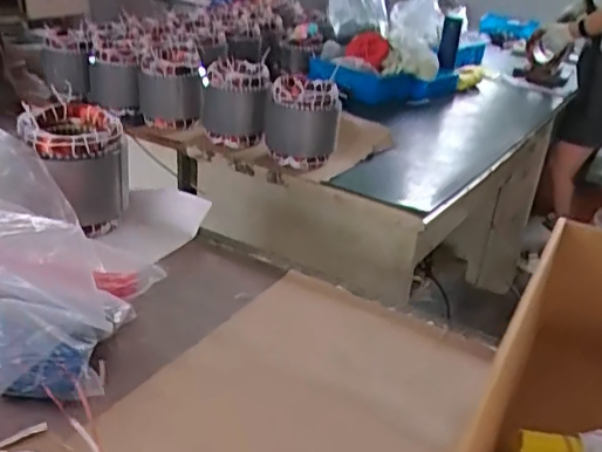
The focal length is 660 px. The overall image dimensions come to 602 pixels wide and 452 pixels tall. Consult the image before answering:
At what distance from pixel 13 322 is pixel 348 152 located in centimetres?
96.9

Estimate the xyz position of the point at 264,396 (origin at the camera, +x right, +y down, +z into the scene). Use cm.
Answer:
(-3.8, 17.5, 67.2)

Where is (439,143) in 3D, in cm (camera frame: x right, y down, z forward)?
(47.2, -28.1, 223.7)

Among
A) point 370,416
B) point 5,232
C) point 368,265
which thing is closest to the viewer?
point 5,232

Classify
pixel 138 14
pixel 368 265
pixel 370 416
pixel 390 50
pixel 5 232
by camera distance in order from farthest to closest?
pixel 390 50
pixel 138 14
pixel 368 265
pixel 370 416
pixel 5 232

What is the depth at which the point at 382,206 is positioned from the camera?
4.447 feet

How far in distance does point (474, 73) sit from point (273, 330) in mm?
1944

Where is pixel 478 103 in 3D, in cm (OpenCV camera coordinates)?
(62.5, -43.1, 231.8)

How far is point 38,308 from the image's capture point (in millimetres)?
633

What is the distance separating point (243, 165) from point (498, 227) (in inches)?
39.83

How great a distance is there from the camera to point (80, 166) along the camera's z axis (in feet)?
3.028

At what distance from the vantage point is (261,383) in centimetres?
68.9

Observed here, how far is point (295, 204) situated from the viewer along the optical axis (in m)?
1.436

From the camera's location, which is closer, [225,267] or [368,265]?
[225,267]

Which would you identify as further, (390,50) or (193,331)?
(390,50)

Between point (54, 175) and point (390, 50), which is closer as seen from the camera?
point (54, 175)

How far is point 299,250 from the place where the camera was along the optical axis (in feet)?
4.810

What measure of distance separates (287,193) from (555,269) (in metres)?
0.757

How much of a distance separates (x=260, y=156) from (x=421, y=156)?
0.885 m

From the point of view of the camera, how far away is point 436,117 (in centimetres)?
217.0

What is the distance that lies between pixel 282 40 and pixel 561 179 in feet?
4.265

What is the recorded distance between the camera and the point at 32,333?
2.110ft

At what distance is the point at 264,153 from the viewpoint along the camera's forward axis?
1.480 meters
